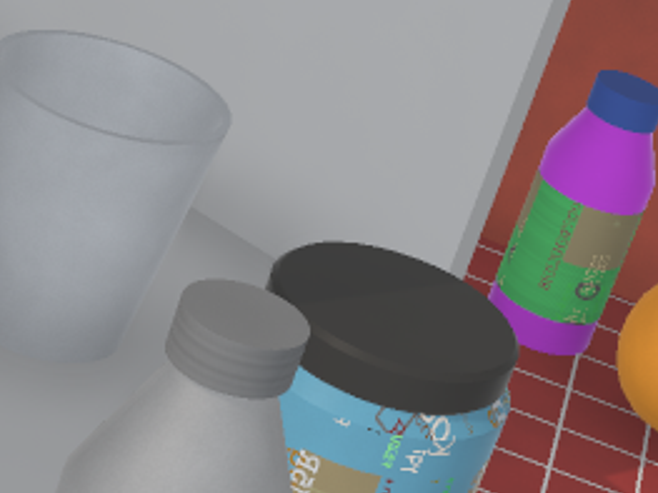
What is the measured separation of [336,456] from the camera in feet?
2.279

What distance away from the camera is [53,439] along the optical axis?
0.758 meters

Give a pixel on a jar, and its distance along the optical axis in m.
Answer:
(384, 434), 0.690 m

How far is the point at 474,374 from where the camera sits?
69.6 centimetres

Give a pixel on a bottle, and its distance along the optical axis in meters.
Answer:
[581, 216], 0.934 meters

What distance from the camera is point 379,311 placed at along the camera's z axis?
71.3 cm

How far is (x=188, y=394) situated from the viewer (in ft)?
1.742
